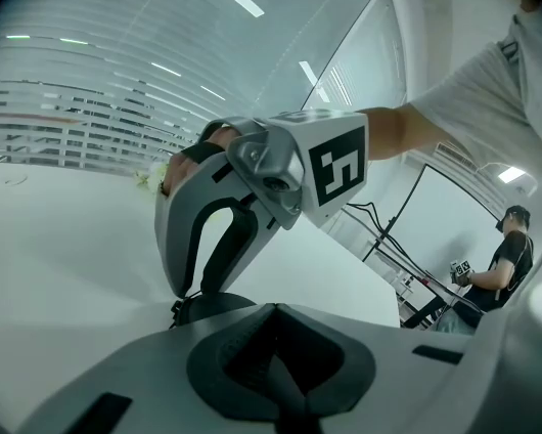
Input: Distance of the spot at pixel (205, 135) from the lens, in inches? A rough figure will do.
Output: Its depth is about 5 in.
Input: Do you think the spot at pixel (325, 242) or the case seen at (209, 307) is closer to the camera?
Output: The case seen at (209, 307).
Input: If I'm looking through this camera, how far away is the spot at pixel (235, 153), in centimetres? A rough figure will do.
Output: I'd estimate 9 cm.
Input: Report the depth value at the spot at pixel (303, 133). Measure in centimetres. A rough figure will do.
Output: Depth: 8 cm.
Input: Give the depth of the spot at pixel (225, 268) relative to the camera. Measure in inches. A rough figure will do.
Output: 5 in, roughly.
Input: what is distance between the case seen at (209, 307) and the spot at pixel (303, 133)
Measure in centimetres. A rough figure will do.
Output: It's about 15 cm.
